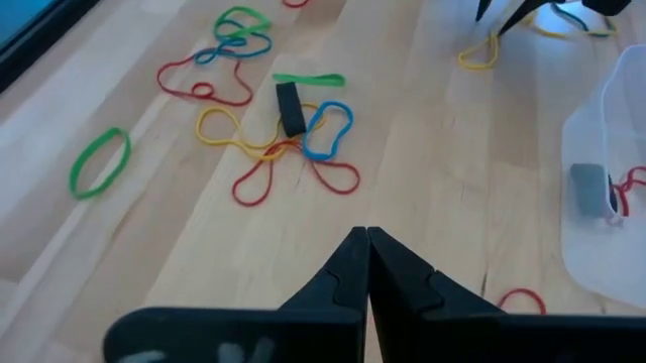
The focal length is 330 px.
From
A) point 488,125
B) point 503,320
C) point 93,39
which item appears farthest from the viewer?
point 93,39

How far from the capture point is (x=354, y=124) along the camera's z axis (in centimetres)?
31.5

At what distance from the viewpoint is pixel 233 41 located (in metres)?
0.366

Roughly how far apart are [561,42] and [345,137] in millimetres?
303

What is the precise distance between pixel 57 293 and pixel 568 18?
60.6cm

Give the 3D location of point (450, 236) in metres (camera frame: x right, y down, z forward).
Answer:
(0.101, 0.042, 0.264)

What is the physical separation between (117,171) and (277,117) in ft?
0.486

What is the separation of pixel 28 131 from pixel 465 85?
16.88 inches

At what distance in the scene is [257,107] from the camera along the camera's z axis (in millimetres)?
321

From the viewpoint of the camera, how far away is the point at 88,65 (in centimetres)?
34.0

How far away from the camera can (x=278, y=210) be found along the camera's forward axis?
0.884 ft

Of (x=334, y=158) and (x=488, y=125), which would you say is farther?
(x=488, y=125)

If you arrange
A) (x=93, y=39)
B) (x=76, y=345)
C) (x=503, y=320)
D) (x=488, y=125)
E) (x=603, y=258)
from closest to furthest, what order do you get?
(x=503, y=320), (x=76, y=345), (x=603, y=258), (x=488, y=125), (x=93, y=39)

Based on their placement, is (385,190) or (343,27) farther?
(343,27)

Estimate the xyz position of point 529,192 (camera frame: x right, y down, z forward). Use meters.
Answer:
(0.180, 0.006, 0.286)

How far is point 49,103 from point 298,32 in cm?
26.3

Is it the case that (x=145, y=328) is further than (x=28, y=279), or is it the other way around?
(x=28, y=279)

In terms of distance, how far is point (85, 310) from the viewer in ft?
0.746

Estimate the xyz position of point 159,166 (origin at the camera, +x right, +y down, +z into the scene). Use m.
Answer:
(-0.145, -0.016, 0.285)

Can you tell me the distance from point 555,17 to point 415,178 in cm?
32.1

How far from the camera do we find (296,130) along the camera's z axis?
296mm

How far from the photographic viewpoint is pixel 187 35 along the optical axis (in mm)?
368

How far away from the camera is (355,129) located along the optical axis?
31.3 centimetres
